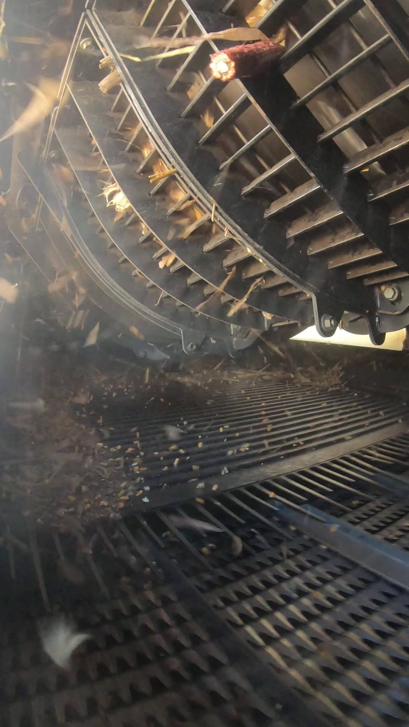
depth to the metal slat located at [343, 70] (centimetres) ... 53.4
